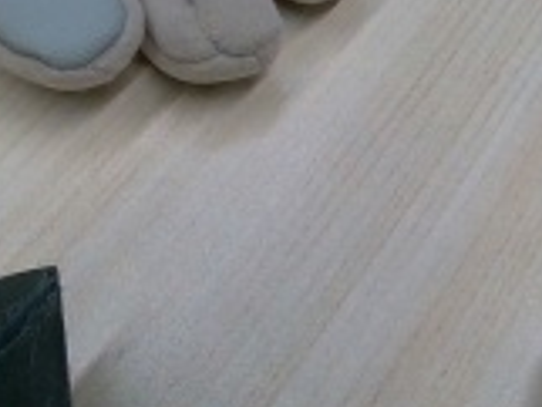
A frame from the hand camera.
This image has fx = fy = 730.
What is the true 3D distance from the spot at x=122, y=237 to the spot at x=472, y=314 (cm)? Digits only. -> 5.6
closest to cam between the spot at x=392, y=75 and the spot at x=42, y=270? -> spot at x=42, y=270
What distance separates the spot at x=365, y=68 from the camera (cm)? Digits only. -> 13.6
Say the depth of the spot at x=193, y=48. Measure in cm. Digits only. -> 12.4
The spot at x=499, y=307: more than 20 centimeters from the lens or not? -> No
